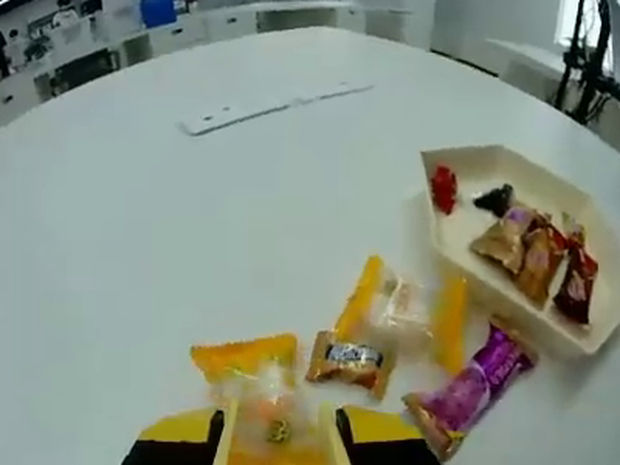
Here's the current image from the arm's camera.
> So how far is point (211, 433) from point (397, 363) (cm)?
11.1cm.
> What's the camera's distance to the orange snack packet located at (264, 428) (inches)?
4.6in.
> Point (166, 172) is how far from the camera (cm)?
29.1cm.
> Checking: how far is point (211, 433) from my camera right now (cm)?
7.7cm.
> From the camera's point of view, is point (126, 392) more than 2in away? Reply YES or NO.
YES.
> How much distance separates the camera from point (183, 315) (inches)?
7.0in.
